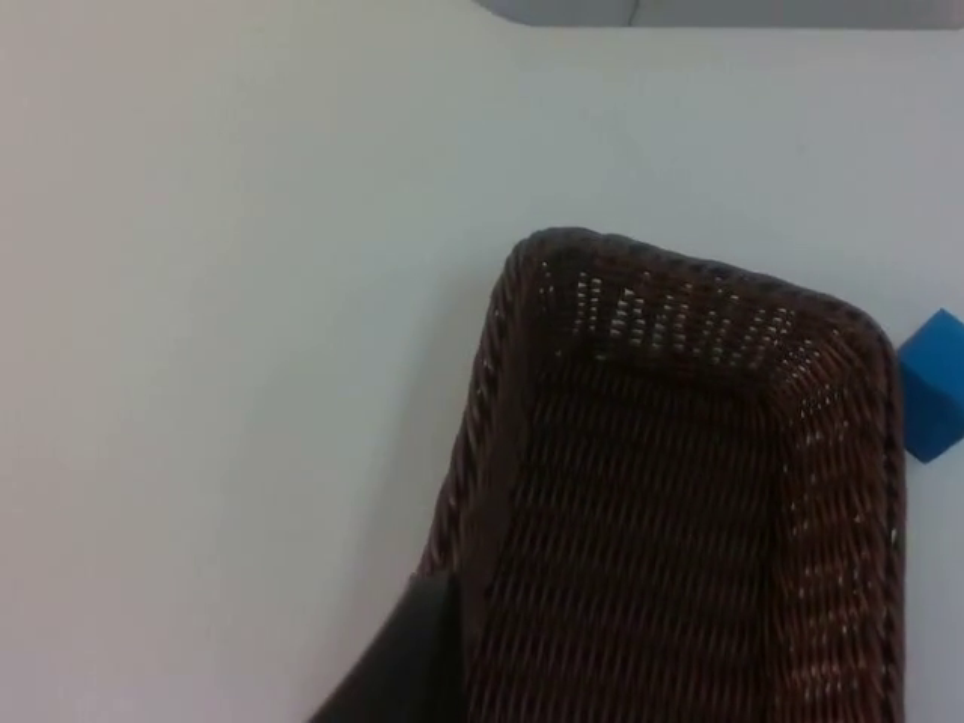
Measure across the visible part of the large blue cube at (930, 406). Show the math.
Real size ≈ 7.5 cm
Endpoints: (930, 315), (930, 460)
Size in the image = 460 − 315 = 145 px
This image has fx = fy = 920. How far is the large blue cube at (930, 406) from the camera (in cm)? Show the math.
Distance from the camera = focal length × real size / size in the image = 920 × 7.5 / 145 = 47.6 cm
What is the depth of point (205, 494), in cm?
42.1
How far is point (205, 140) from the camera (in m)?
0.519
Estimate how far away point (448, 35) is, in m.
0.594
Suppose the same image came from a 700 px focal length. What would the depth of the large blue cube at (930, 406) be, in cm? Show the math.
Distance from the camera = focal length × real size / size in the image = 700 × 7.5 / 145 = 36.2 cm
